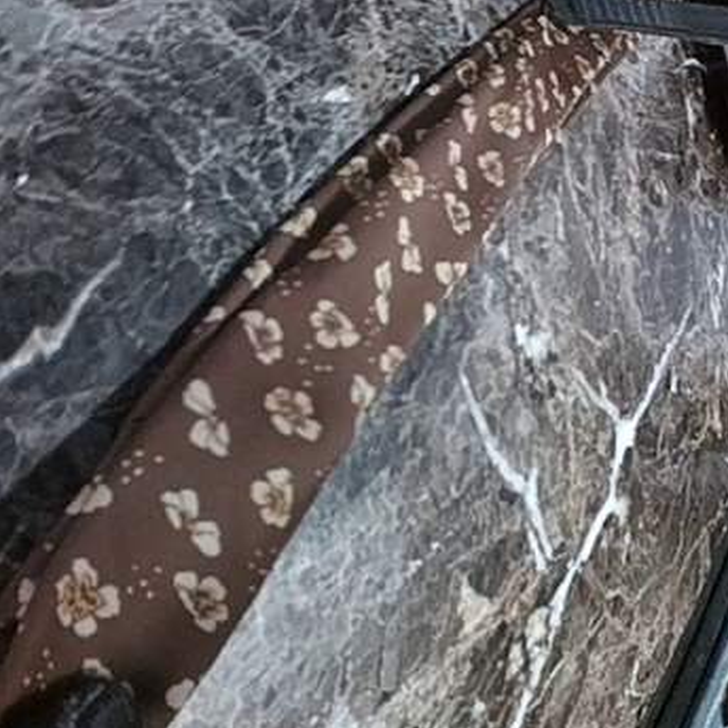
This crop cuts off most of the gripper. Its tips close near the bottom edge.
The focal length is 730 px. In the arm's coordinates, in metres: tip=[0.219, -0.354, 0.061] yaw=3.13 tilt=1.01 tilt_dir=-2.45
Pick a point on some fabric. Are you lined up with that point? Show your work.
Fabric: pixel (155, 559)
Where the gripper would land if it went straight down: (224, 654)
Offset right in the picture ≈ -0.019 m
Offset up in the picture ≈ 0.021 m
Picture right, in the arm's axes = (cos(yaw), sin(yaw)) = (cos(3.13), sin(3.13)) = (-1.000, 0.012)
Picture up, in the arm's axes = (-sin(yaw), cos(yaw)) = (-0.012, -1.000)
Move = offset right * picture right + offset up * picture up = -0.019 * (-1.000, 0.012) + 0.021 * (-0.012, -1.000) = (0.019, -0.021) m
Goal = tip + move = (0.219, -0.354) + (0.019, -0.021) = (0.238, -0.375) m
Distance to move = sqrt(0.019^2 + (-0.021)^2) = 0.028 m
Lined up (within 0.02 m)? 0.028 >= 0.02, so no
